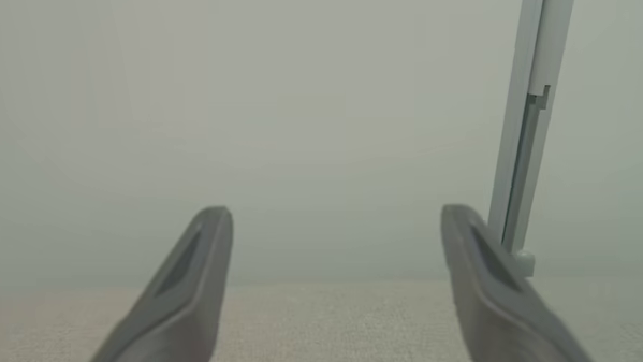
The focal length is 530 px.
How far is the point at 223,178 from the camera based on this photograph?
2.350ft

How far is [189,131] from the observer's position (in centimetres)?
69.0

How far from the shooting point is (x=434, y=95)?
709 mm

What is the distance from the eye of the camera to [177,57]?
2.157 feet

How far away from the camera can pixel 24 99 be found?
650 mm

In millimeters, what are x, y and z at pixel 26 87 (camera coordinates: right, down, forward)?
(-355, -113, 646)

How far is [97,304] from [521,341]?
447 millimetres

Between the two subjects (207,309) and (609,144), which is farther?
(609,144)

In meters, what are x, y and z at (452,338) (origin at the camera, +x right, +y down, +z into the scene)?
(0.101, 0.122, 0.400)

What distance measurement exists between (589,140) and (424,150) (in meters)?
0.26

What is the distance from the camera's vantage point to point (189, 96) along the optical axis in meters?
0.67

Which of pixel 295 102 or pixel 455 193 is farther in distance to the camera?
pixel 455 193

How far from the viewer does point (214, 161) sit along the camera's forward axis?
2.322 ft

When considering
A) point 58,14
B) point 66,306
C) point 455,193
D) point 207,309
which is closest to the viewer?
point 207,309

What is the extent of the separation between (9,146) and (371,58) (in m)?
0.47

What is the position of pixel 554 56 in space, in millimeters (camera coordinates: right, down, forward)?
(325, -173, 717)

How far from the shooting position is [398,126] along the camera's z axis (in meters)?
0.72

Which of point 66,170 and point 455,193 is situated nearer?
point 66,170

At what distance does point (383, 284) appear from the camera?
0.49 m

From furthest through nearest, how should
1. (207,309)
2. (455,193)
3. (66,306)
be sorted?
(455,193) > (66,306) > (207,309)

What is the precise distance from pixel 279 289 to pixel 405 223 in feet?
1.11

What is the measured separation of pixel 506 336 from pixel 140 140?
2.191ft

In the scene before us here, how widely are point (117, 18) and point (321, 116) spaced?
0.897 feet
